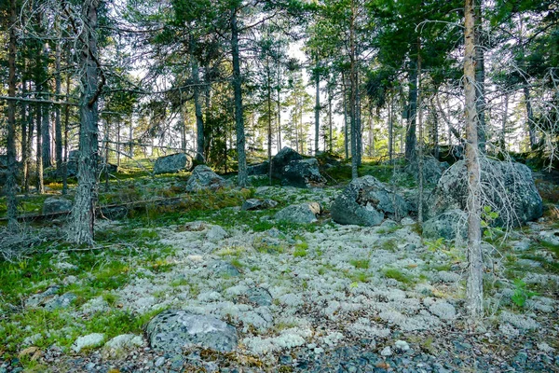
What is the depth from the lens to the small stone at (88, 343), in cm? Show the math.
Edges: (71, 346), (104, 336)
True size across the line of sight ≈ 40.9 cm
Size in the image = √((104 − 71)² + (346 − 336)²) = 34 px
Focal length ≈ 300 px
Depth = focal length × true size ÷ size in the image = 300 × 40.9 ÷ 34 = 360.9 cm
